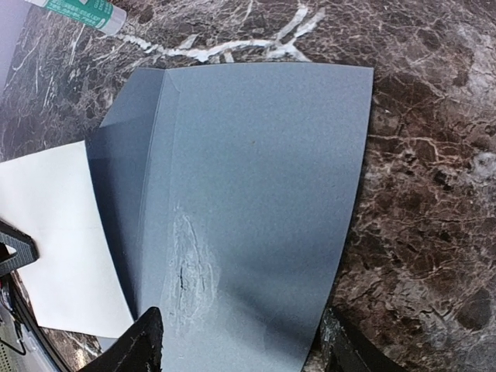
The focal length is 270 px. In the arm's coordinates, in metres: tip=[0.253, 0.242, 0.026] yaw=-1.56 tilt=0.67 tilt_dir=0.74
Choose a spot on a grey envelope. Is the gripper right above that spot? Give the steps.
Grey envelope: at (226, 166)
Where the gripper would land: (258, 307)
Offset right in the image ~ -0.015 m
Offset up in the image ~ 0.062 m
Image right, in the arm's axes = (cos(yaw), sin(yaw)) = (cos(-1.56), sin(-1.56)) = (0.011, -1.000)
Image up, in the arm's axes = (-sin(yaw), cos(yaw)) = (1.000, 0.011)
Move = offset right * image right + offset up * image up = -0.015 * (0.011, -1.000) + 0.062 * (1.000, 0.011) = (0.062, 0.016) m
Goal = tip + move = (0.253, 0.242) + (0.062, 0.016) = (0.315, 0.258) m
Distance to move = sqrt(0.062**2 + 0.016**2) = 0.064 m
Lined up (within 0.02 m)? 0.064 >= 0.02, so no
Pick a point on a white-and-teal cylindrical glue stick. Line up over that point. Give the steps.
White-and-teal cylindrical glue stick: at (98, 15)
Where the gripper would land: (258, 307)
Offset right in the image ~ -0.115 m
Offset up in the image ~ 0.180 m
Image right, in the arm's axes = (cos(yaw), sin(yaw)) = (cos(-1.56), sin(-1.56)) = (0.011, -1.000)
Image up, in the arm's axes = (-sin(yaw), cos(yaw)) = (1.000, 0.011)
Move = offset right * image right + offset up * image up = -0.115 * (0.011, -1.000) + 0.180 * (1.000, 0.011) = (0.179, 0.117) m
Goal = tip + move = (0.253, 0.242) + (0.179, 0.117) = (0.432, 0.359) m
Distance to move = sqrt(0.179**2 + 0.117**2) = 0.214 m
Lined up before moving (within 0.02 m)? 0.214 >= 0.02, so no
